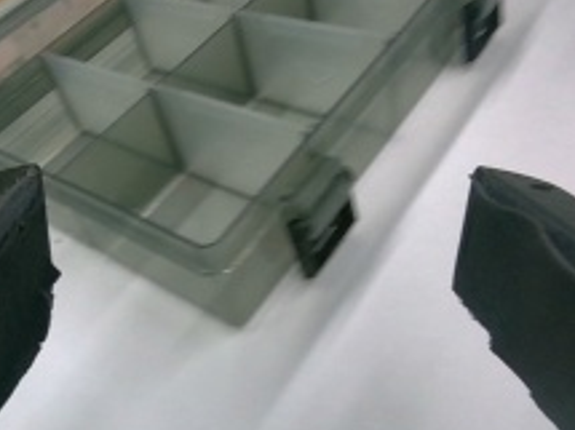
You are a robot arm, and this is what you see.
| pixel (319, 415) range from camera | 15.6 cm |
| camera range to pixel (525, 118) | 22.0 cm |
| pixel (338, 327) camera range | 17.3 cm |
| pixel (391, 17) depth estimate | 24.3 cm |
